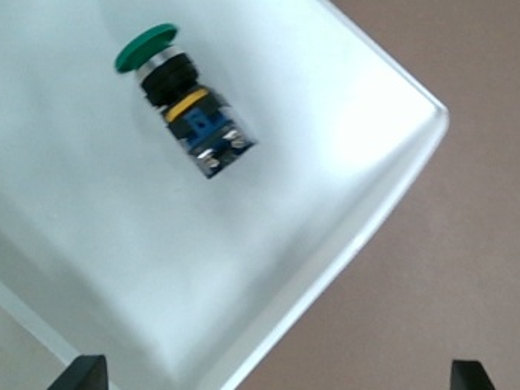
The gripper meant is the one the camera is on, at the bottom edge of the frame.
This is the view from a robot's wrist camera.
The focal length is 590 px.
(1) For a student exercise: find the displacement, in the gripper frame, from the fingertips to the button near (186, 100).
Solution: left by 5.6 cm / up by 7.5 cm / forward by 13.6 cm
